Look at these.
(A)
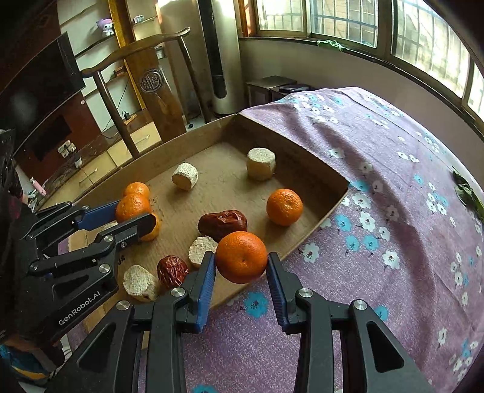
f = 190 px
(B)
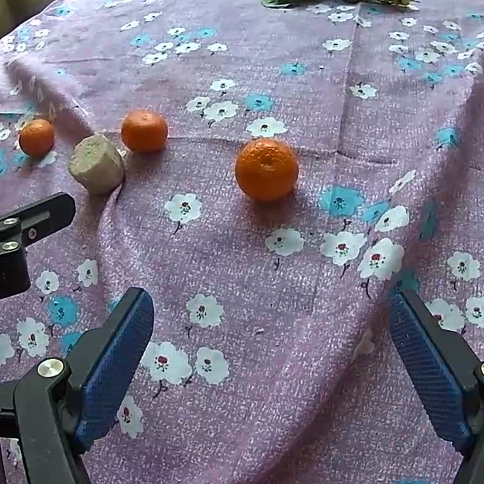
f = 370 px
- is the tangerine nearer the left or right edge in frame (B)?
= left
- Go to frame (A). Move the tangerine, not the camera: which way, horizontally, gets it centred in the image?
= right
